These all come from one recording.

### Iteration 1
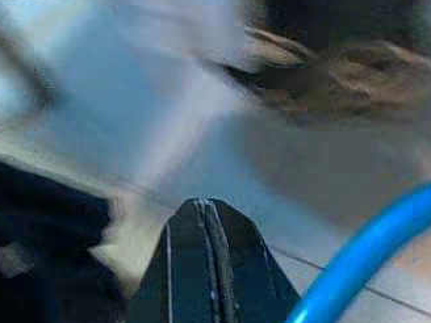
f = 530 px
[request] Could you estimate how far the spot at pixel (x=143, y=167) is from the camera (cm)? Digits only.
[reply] 94.0
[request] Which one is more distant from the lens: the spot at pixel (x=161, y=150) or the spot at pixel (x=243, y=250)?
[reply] spot at pixel (x=161, y=150)
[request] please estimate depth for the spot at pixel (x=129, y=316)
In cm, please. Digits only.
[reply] 7.6
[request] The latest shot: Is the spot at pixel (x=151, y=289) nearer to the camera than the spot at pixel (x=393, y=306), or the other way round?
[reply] spot at pixel (x=151, y=289)
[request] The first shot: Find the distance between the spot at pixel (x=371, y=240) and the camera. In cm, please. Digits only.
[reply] 8.4

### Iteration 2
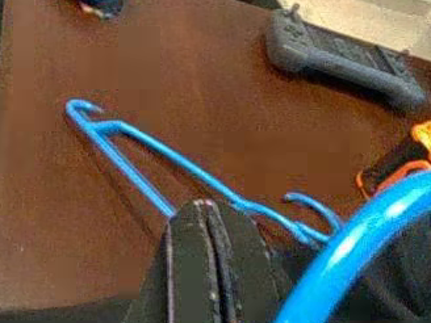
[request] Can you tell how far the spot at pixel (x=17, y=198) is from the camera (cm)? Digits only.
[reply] 33.8

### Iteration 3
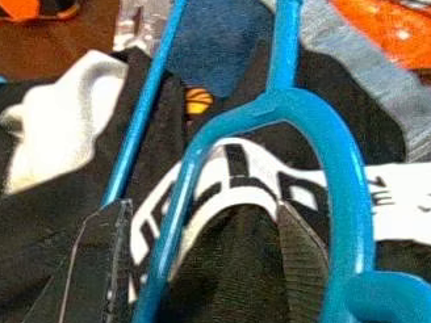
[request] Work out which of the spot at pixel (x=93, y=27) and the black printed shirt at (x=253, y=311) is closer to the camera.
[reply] black printed shirt at (x=253, y=311)
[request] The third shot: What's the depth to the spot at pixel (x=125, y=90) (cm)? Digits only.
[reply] 19.6
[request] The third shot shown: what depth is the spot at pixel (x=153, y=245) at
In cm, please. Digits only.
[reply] 13.6
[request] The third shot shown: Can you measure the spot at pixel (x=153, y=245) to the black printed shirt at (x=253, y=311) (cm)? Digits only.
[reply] 3.4
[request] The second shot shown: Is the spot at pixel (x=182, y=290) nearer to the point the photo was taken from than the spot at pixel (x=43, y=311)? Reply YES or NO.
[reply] YES.
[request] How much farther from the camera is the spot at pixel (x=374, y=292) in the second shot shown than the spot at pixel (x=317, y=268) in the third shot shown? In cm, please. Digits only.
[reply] 19.7
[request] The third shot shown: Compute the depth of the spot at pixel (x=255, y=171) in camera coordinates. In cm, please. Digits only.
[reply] 13.1
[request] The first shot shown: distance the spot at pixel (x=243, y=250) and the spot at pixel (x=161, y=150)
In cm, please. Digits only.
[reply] 86.8
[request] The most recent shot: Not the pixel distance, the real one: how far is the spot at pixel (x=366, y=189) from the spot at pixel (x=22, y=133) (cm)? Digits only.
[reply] 16.0
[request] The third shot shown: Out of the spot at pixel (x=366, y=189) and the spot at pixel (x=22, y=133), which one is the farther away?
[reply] spot at pixel (x=22, y=133)
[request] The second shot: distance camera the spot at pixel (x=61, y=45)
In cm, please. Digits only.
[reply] 45.6
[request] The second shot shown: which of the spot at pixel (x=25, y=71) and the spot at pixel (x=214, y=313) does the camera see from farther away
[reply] spot at pixel (x=25, y=71)
